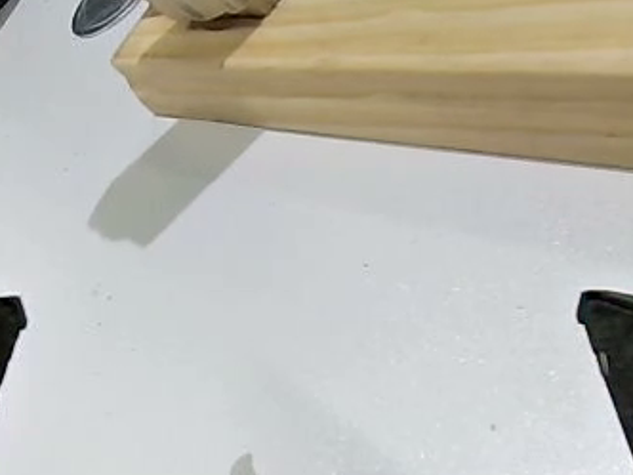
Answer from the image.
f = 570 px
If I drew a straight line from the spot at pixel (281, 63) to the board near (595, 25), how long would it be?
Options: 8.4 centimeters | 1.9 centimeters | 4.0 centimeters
8.4 centimeters
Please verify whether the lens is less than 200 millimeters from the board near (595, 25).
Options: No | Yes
Yes
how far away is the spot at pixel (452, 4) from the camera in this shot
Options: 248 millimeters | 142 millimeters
142 millimeters
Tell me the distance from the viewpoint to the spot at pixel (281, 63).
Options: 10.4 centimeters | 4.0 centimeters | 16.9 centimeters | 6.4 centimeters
16.9 centimeters
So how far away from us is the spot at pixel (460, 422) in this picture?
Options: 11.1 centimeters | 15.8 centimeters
11.1 centimeters
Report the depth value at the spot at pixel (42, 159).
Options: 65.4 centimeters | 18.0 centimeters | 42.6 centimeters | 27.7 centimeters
27.7 centimeters
